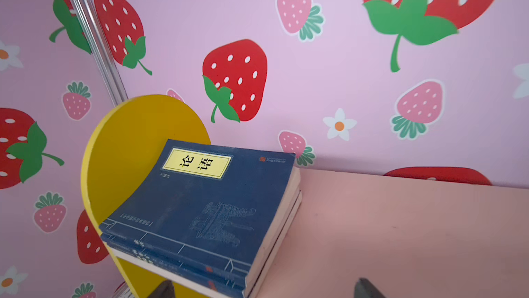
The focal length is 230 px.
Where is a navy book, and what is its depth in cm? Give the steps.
Location: (197, 214)
Opposite edges: (177, 262), (223, 146)
Apparent span = √((223 - 177)² + (262 - 146)²) = 125 px
Physical span ≈ 13.3 cm
Depth = focal length × physical span / apparent span = 230 × 13.3 / 125 = 24.5 cm
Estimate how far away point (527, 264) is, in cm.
17.1
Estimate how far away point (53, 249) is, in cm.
61.2
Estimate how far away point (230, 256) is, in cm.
18.4
